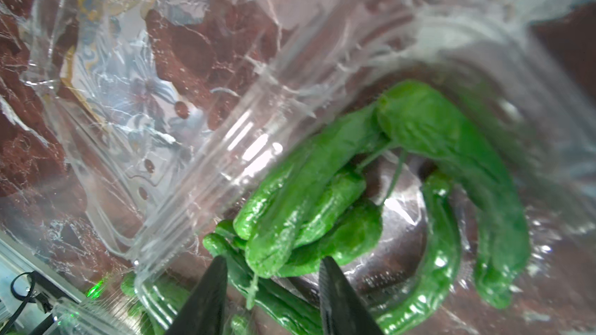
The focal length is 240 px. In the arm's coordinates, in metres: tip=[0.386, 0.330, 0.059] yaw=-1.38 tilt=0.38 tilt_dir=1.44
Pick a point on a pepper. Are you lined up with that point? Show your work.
Pepper: at (421, 121)
Spot straight below the gripper: (279, 252)
Gap right in the picture ≈ 0.045 m
Gap up in the picture ≈ 0.058 m
Picture right, in the arm's axes = (cos(yaw), sin(yaw)) = (cos(-1.38), sin(-1.38)) = (0.190, -0.982)
Picture up, in the arm's axes = (-sin(yaw), cos(yaw)) = (0.982, 0.190)
Move = gap right × picture right + gap up × picture up = 0.045 × (0.190, -0.982) + 0.058 × (0.982, 0.190) = (0.066, -0.033) m
Goal = tip + move = (0.386, 0.330) + (0.066, -0.033) = (0.452, 0.297) m
Length of the move = √(0.066² + (-0.033)²) = 0.074 m
Lined up (within 0.02 m)? 0.074 ≥ 0.02, so no
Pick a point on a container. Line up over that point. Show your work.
Container: at (393, 27)
Spot straight below the gripper: (279, 252)
Gap right in the picture ≈ 0.033 m
Gap up in the picture ≈ 0.085 m
Picture right, in the arm's axes = (cos(yaw), sin(yaw)) = (cos(-1.38), sin(-1.38)) = (0.190, -0.982)
Picture up, in the arm's axes = (-sin(yaw), cos(yaw)) = (0.982, 0.190)
Move = gap right × picture right + gap up × picture up = 0.033 × (0.190, -0.982) + 0.085 × (0.982, 0.190) = (0.090, -0.016) m
Goal = tip + move = (0.386, 0.330) + (0.090, -0.016) = (0.476, 0.314) m
Length of the move = √(0.090² + (-0.016)²) = 0.091 m
Lined up to begin with (within 0.02 m)? 0.091 ≥ 0.02, so no
